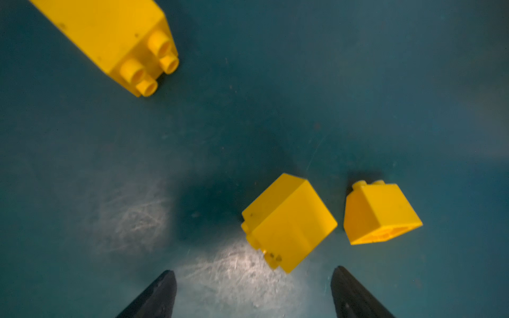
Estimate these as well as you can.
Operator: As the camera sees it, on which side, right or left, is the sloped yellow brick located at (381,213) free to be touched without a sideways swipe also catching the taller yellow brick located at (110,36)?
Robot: Right
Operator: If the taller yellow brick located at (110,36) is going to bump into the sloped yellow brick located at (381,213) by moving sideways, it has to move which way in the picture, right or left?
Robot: Right
